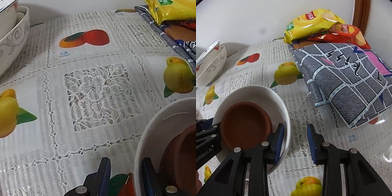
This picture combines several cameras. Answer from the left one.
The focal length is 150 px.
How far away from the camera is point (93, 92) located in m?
0.176

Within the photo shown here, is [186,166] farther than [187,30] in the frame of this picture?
No

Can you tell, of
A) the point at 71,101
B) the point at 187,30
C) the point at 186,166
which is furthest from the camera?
the point at 187,30

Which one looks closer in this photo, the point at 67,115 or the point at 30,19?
the point at 67,115

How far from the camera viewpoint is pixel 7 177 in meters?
0.126

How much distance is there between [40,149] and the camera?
14.2 centimetres

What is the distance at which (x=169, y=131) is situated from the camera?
105mm

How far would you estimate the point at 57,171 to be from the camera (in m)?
0.130

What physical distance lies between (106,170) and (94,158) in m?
0.046

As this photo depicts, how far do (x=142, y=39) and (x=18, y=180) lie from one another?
0.903ft

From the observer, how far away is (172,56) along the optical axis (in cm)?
21.0

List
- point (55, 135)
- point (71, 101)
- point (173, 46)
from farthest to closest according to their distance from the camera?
point (173, 46)
point (71, 101)
point (55, 135)

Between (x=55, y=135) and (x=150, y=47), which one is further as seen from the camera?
(x=150, y=47)

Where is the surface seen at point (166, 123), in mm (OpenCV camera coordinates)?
(53, 19, 104)

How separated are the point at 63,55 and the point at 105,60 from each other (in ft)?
0.210

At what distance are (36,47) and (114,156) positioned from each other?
218 mm

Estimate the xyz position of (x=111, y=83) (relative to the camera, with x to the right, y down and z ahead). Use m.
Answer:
(0.016, -0.018, 0.183)

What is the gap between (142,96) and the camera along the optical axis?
0.564 ft

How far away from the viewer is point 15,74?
0.662ft

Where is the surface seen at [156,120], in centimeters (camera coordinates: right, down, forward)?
(4.0, 1.5, 9.5)

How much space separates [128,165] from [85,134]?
53mm

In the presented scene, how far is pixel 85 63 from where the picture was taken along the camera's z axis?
0.665ft

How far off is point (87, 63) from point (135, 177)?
0.162 metres
